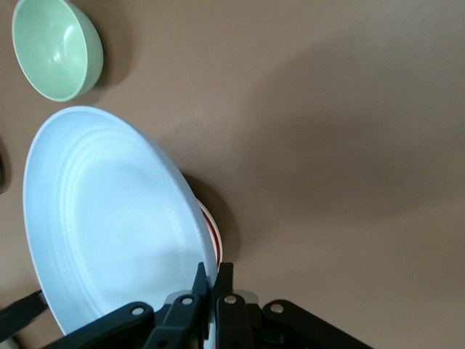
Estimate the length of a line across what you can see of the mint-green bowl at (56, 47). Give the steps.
Real span ≈ 12.5 cm
Edge pixels: (14, 50), (103, 50)
Span in the image = 103 − 14 = 89 px
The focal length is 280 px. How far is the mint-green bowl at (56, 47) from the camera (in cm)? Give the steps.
Depth = focal length × real span ÷ span in the image = 280 × 12.5 ÷ 89 = 39.3 cm
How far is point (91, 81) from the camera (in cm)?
37.3
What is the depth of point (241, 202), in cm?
38.5
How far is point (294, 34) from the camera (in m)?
0.300
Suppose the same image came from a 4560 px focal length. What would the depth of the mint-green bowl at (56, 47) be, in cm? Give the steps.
Depth = focal length × real span ÷ span in the image = 4560 × 12.5 ÷ 89 = 640.4 cm
